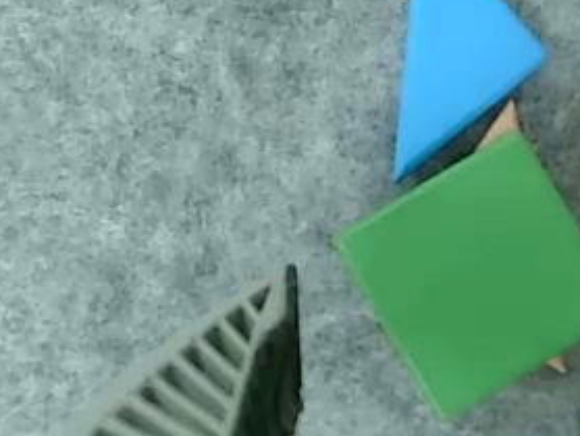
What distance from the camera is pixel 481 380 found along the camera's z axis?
5.48 inches

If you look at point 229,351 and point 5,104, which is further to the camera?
point 5,104

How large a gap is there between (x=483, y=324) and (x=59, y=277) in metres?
0.068

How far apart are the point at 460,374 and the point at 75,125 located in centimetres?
7.2

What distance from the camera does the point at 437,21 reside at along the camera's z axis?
0.143m

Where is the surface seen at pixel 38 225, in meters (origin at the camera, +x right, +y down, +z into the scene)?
(-0.040, 0.001, 0.156)

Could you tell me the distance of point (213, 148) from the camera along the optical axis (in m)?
0.154

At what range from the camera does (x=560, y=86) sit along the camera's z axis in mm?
151

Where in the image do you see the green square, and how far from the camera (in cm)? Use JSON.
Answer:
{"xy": [475, 270], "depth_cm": 13.8}

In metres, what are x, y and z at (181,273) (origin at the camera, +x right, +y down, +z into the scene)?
(-0.017, 0.009, 0.155)

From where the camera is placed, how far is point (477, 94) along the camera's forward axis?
14.3cm

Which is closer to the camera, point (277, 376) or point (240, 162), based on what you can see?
point (277, 376)

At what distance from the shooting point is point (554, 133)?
0.151m

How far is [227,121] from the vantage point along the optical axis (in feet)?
0.503

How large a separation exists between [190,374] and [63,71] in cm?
6.6

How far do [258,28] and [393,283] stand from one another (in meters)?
0.047

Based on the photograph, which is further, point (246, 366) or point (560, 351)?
point (560, 351)

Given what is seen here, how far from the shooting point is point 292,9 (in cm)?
15.2
